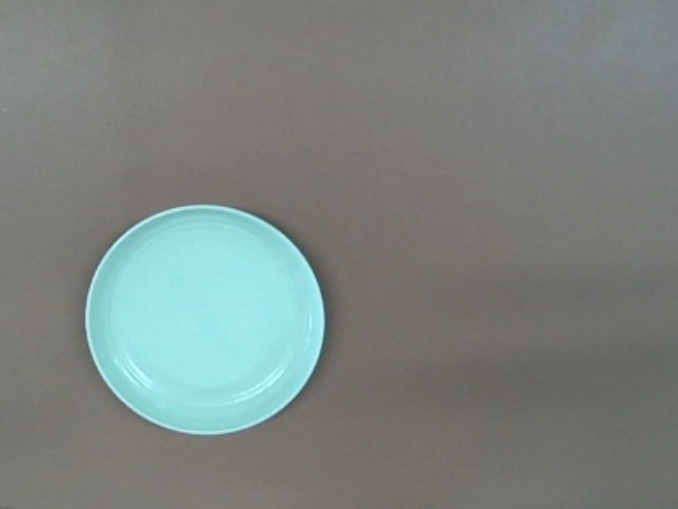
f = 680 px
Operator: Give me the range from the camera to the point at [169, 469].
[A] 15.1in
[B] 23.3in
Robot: [B] 23.3in
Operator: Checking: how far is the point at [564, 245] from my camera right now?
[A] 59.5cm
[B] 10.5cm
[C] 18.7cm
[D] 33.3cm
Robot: [A] 59.5cm
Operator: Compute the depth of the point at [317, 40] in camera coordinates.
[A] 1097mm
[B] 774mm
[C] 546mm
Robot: [C] 546mm
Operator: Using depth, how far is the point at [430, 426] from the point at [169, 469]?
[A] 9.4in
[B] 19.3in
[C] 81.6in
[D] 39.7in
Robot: [A] 9.4in
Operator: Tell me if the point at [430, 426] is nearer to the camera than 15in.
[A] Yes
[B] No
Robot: [B] No
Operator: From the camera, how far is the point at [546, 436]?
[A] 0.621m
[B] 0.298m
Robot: [A] 0.621m
